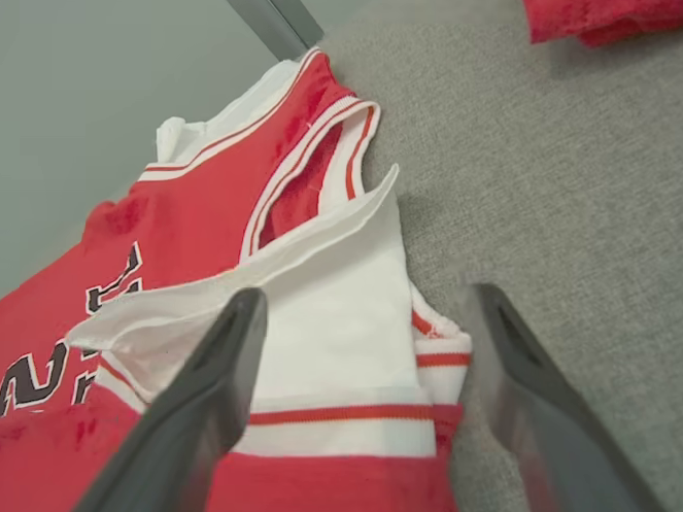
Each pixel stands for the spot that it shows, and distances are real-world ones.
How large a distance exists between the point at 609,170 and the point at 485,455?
0.090 m

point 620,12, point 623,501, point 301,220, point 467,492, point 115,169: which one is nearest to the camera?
point 623,501

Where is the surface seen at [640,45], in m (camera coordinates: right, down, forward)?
(0.099, -0.069, 0.165)

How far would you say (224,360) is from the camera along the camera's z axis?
0.085 m

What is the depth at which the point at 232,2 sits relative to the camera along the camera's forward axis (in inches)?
23.97

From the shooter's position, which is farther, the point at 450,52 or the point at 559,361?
the point at 450,52

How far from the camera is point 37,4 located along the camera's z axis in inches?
23.17

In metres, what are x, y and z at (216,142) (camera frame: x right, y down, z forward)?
(-0.076, -0.069, 0.310)

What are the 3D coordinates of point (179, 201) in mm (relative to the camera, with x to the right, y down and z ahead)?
(-94, -32, 296)

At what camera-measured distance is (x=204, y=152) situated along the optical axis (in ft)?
1.027

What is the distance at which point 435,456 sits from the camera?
0.129 m

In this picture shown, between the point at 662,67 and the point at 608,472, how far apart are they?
5.54 inches

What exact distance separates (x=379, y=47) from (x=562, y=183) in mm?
158

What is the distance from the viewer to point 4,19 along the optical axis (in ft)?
1.959

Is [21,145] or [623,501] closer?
[623,501]

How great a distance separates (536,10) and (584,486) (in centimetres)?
15.2

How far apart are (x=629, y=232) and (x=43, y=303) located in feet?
1.145

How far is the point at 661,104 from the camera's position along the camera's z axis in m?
0.149

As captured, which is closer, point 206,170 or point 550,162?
point 550,162

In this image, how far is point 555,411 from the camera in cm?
7.7

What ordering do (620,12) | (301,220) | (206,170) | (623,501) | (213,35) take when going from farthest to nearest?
1. (213,35)
2. (206,170)
3. (301,220)
4. (620,12)
5. (623,501)

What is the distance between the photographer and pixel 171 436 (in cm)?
7.1
